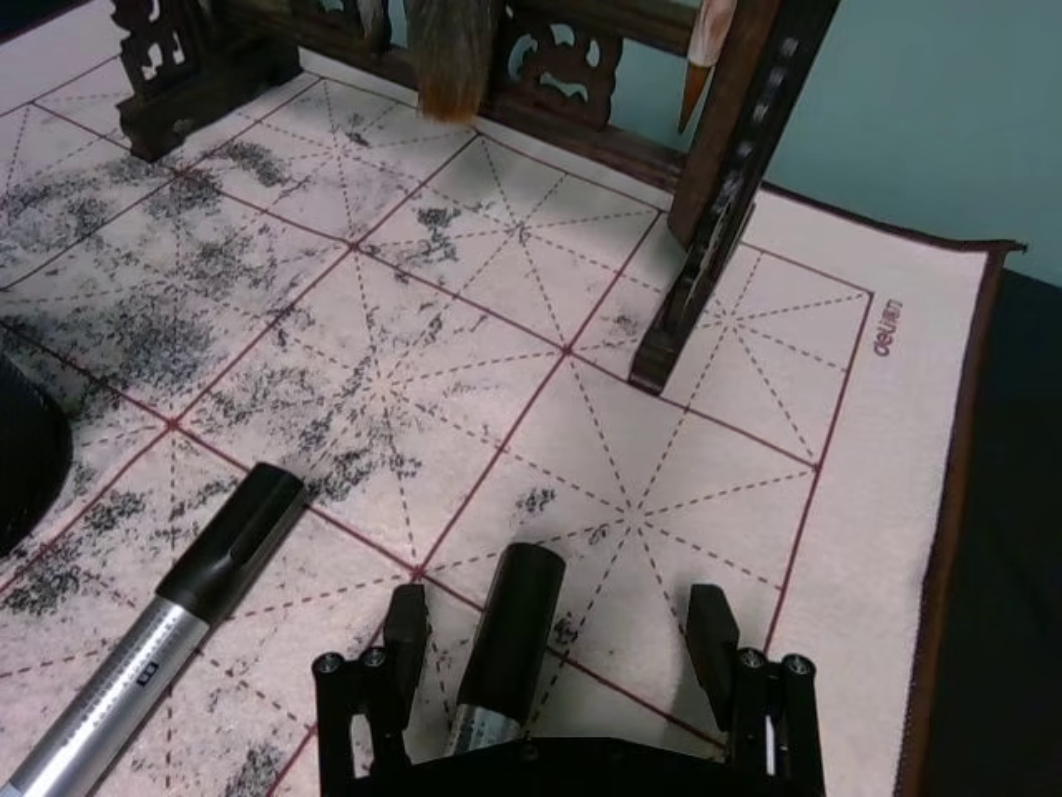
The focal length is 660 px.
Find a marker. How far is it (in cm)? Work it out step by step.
Location: (511, 623)
Edges: (473, 645), (540, 662)
Span in pixels = √((540 − 473)² + (662 − 645)²) = 69 px
Actual span ≈ 1.8 cm
Depth = focal length × actual span ÷ span in pixels = 660 × 1.8 ÷ 69 = 17.2 cm
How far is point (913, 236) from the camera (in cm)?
30.0
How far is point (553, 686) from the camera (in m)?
0.18
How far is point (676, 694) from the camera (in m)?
0.18
